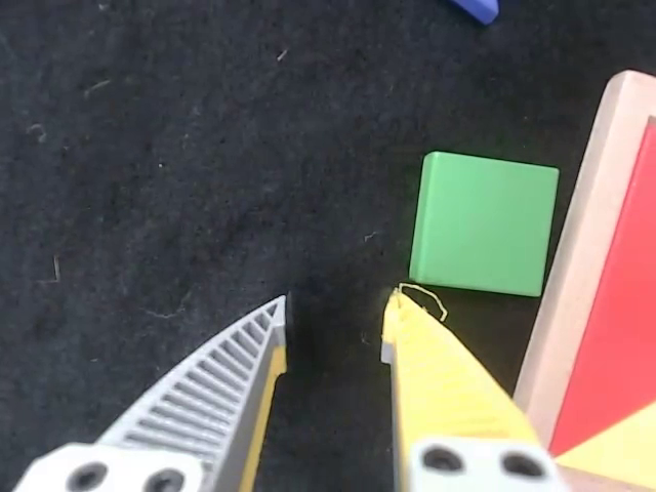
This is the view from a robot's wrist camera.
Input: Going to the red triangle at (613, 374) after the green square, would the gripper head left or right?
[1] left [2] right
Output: 2
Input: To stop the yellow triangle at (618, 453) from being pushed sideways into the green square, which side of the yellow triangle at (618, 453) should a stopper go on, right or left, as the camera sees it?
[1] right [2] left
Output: 2
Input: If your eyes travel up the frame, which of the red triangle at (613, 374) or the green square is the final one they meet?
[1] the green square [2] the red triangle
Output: 1
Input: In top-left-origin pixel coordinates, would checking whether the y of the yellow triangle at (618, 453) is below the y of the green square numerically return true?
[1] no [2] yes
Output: 1
